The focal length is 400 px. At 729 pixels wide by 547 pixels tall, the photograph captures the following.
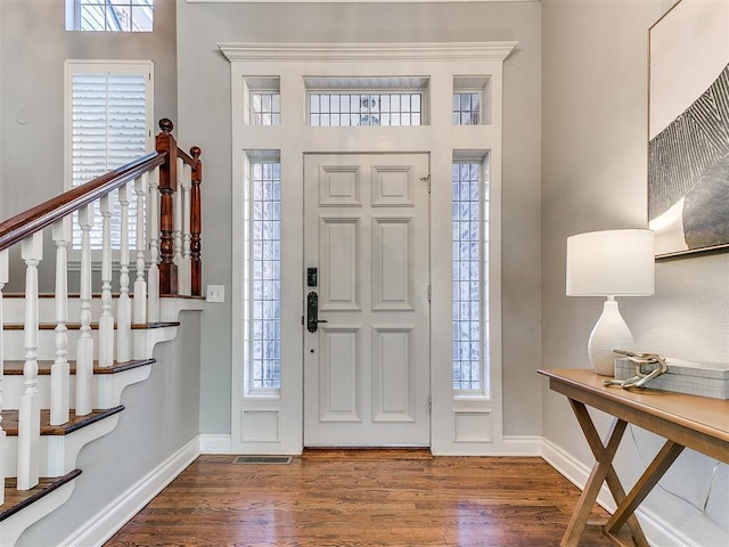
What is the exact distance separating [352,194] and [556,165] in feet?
4.36

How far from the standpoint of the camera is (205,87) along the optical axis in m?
2.75

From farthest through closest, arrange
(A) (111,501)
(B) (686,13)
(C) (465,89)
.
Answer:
1. (C) (465,89)
2. (A) (111,501)
3. (B) (686,13)

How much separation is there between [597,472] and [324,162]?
230 cm

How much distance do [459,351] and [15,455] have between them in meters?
2.37

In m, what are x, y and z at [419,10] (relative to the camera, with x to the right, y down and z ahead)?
(0.38, -1.79, 2.72)

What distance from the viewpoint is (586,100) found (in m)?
2.22

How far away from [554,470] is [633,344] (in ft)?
4.18

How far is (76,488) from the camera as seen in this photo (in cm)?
160

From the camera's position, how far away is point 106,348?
1774 mm

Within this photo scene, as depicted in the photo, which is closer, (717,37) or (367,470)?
(717,37)

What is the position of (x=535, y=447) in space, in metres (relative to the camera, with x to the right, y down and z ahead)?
(1.15, 1.17, 2.68)

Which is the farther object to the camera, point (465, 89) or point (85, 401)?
point (465, 89)

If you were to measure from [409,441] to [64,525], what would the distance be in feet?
6.21

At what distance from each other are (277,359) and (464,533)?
1.57m

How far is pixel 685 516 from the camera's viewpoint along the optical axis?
1521 mm

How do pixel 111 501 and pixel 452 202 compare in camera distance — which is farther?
pixel 452 202

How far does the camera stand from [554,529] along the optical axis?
6.02 ft

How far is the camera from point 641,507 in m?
1.75

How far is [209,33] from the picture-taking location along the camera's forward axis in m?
2.74

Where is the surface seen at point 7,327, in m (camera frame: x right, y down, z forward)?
(-1.77, 0.27, 1.97)

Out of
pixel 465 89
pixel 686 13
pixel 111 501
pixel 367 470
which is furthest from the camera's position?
pixel 465 89

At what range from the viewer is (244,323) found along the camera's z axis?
8.98ft
